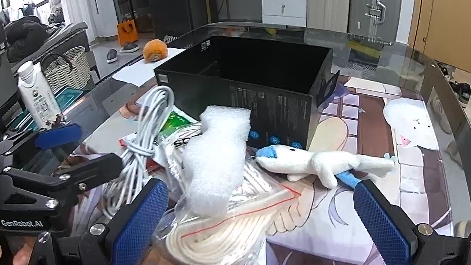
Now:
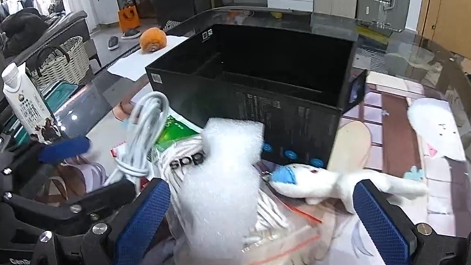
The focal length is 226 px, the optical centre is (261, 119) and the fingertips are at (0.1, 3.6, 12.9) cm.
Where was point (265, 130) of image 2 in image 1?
[252, 115]
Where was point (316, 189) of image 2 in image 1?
[294, 164]
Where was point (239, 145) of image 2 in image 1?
[230, 125]
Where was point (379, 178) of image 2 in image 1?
[350, 156]
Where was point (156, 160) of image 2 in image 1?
[161, 144]
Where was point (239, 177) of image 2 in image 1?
[230, 150]
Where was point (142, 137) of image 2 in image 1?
[151, 123]
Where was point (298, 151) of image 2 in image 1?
[280, 136]
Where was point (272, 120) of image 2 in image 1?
[258, 109]
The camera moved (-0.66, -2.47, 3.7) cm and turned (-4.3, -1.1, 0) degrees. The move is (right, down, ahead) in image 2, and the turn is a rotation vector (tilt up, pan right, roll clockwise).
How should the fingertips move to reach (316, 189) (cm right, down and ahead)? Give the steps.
Match in image 1: (294, 164)
Lens distortion: too large to triangulate
Depth by eye ≈ 14.5 cm
Right of the camera ≈ 3.7 cm
Down from the camera ≈ 4.7 cm
From the fingertips = (right, down, depth) - fingertips = (3.7, 4.7, 14.5) - (0.1, 3.6, 12.9) = (3.6, 1.1, 1.6) cm
If I closed now, would that point be between the fingertips? maybe
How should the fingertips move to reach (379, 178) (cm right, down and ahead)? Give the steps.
Match in image 1: (350, 156)
Lens distortion: too large to triangulate
Depth by eye ≈ 14.2 cm
Right of the camera ≈ 8.5 cm
Down from the camera ≈ 4.2 cm
From the fingertips = (right, down, depth) - fingertips = (8.5, 4.2, 14.2) - (0.1, 3.6, 12.9) = (8.4, 0.6, 1.3) cm
If I closed now, would that point be between the fingertips? no
